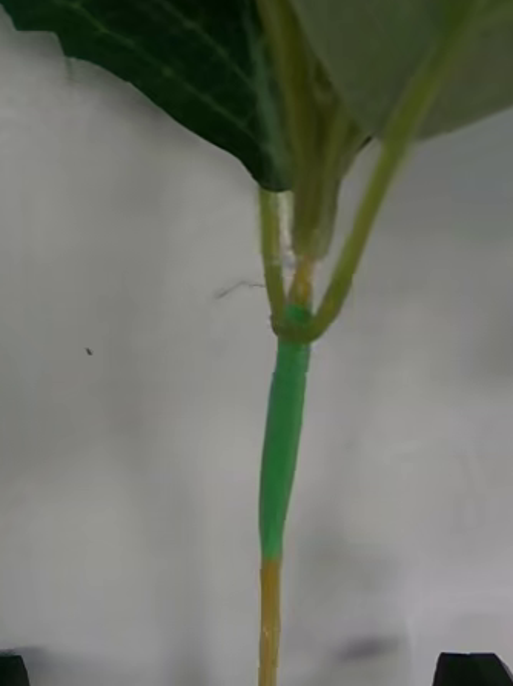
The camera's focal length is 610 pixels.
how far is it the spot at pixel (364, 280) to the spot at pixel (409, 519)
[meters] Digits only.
0.04
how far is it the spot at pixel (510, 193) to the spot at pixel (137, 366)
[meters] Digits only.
0.06
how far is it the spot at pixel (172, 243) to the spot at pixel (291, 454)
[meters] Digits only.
0.04
